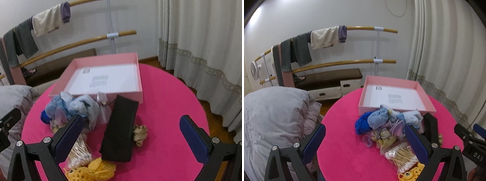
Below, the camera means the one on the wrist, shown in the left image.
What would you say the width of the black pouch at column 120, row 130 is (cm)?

5.1 centimeters

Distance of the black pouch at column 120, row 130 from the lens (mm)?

202 millimeters

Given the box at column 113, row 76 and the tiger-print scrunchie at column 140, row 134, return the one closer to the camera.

the tiger-print scrunchie

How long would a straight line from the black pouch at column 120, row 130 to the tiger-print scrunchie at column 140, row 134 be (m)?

0.041 meters

